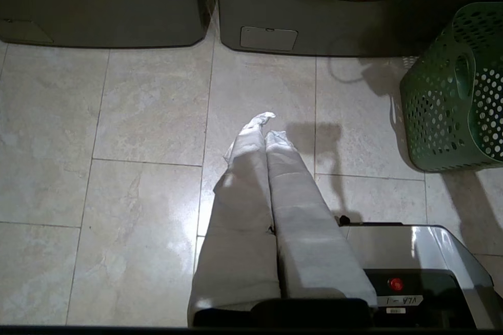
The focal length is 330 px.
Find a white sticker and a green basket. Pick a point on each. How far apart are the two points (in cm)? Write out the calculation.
White sticker: pixel (395, 311), depth ≈ 69.6 cm
Green basket: pixel (496, 38), depth ≈ 91.7 cm
Gap across the image ≈ 75.6 cm
Depth gap = 91.7 - 69.6 = 22.1 cm
Distance = √(gap across the image² + depth gap²) = √(75.6² + 22.1²) = 78.8 cm
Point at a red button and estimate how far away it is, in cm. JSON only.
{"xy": [395, 283], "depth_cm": 69.9}
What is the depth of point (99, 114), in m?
1.065
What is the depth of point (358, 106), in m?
1.070
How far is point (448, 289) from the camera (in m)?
0.704
